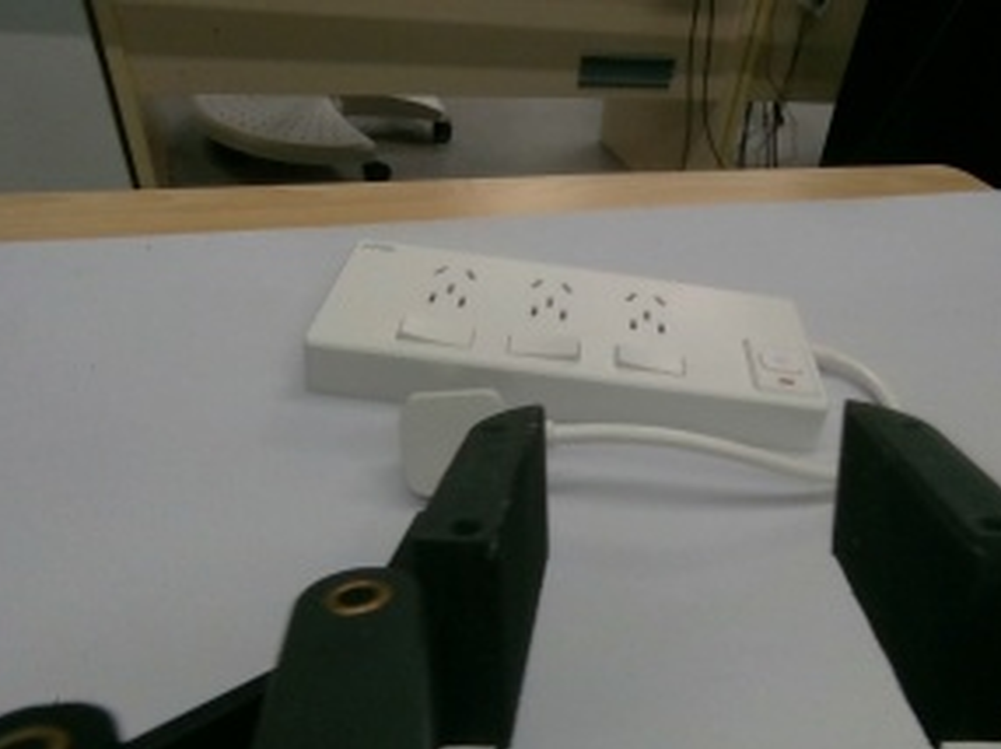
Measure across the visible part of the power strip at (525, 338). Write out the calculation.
Real size ~ 20.8 cm
Edge pixels: (318, 313), (815, 374)
Size in the image = sqrt((815 - 318)**2 + (374 - 313)**2) = 501 px
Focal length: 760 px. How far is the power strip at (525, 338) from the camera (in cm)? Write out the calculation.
Distance = focal length * real size / size in the image = 760 * 20.8 / 501 = 31.6 cm
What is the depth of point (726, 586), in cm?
26.5
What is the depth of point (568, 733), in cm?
21.6
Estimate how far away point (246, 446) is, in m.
0.278
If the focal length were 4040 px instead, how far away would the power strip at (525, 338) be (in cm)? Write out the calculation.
Distance = focal length * real size / size in the image = 4040 * 20.8 / 501 = 167.7 cm
